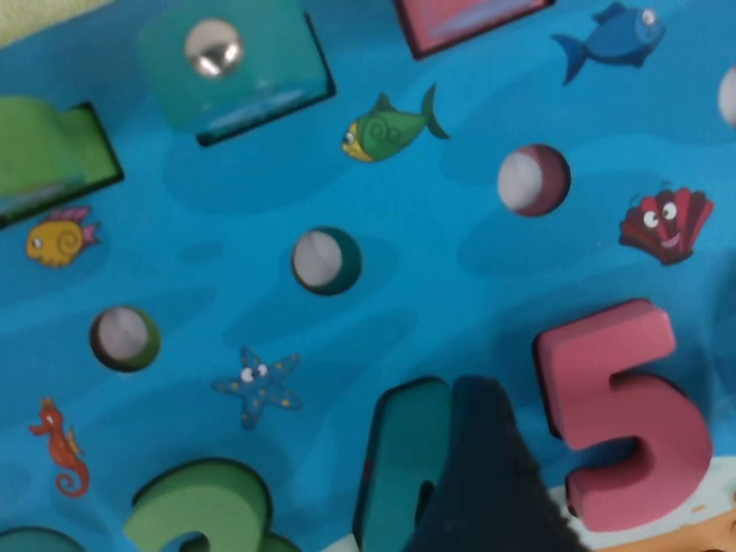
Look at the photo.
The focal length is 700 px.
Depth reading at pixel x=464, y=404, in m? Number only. 0.102
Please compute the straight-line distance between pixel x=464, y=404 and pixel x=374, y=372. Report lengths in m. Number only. 0.031
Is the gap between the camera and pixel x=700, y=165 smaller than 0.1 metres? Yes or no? No.
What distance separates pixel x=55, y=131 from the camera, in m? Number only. 0.104
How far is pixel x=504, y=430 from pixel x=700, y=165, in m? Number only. 0.064
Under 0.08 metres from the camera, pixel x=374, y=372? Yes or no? No.
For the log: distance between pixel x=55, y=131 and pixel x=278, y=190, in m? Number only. 0.037
